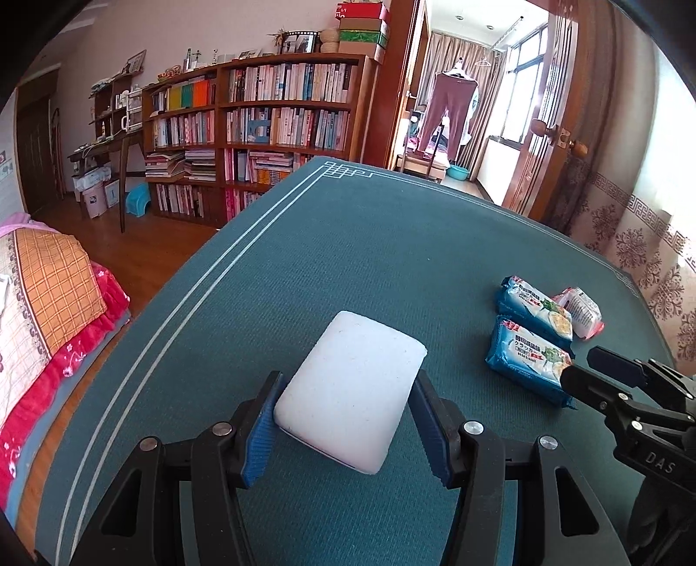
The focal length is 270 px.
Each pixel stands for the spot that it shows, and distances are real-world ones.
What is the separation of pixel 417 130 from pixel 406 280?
2.948 m

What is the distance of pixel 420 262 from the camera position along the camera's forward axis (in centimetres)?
24.8

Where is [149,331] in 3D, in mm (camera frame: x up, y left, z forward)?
(-18, 143, 152)

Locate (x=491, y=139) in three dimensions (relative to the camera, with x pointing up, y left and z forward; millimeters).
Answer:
(2634, -2241, 3212)

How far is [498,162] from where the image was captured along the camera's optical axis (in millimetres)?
2924

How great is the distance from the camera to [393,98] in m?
1.043

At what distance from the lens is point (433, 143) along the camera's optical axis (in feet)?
8.048

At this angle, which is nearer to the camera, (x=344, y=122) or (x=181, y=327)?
(x=181, y=327)

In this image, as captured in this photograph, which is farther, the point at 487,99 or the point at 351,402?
the point at 487,99

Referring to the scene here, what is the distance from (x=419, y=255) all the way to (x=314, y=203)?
14.3 cm

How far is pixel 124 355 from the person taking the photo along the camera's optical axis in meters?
0.135

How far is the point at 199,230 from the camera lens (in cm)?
156.8

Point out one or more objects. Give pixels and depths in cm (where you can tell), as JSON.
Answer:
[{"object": "bed", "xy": [43, 296]}, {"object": "bookshelf", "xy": [269, 122], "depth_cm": 113.0}, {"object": "white rectangular pack", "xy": [352, 388], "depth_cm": 9.9}, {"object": "doorway", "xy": [452, 113], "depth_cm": 192.9}, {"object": "green tablecloth", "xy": [369, 244], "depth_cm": 25.7}]

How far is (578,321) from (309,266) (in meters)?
0.276

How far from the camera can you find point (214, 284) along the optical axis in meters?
0.193

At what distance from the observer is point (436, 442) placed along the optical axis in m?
0.078

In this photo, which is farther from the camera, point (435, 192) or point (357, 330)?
point (435, 192)

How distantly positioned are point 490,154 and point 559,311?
424.2cm
